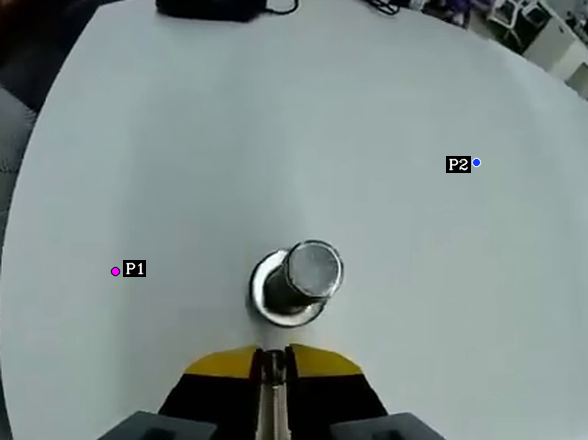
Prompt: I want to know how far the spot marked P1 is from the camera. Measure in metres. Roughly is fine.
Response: 0.14

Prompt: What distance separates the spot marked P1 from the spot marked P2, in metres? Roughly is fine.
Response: 0.28

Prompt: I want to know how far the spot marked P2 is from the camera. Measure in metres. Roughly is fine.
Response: 0.21

